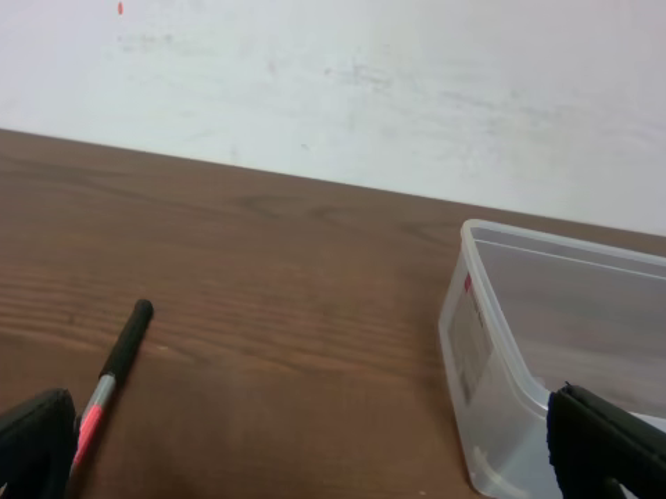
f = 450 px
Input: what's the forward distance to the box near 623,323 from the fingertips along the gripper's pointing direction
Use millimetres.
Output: 252 millimetres
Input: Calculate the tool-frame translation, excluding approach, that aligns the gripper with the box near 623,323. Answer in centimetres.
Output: 26.0 centimetres right, then 15.7 centimetres down
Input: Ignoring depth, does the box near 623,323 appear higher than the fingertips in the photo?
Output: yes
